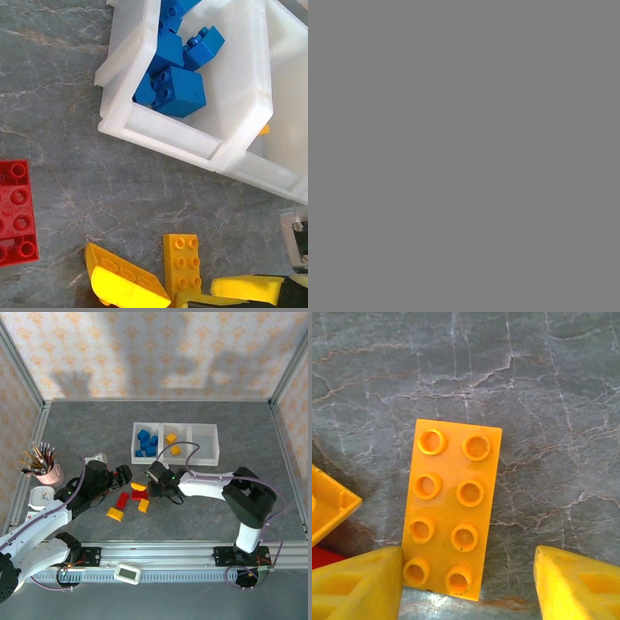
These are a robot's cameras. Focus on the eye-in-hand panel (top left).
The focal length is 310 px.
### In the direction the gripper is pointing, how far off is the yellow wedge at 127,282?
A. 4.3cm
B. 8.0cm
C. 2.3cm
B.

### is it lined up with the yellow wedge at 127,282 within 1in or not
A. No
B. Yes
A.

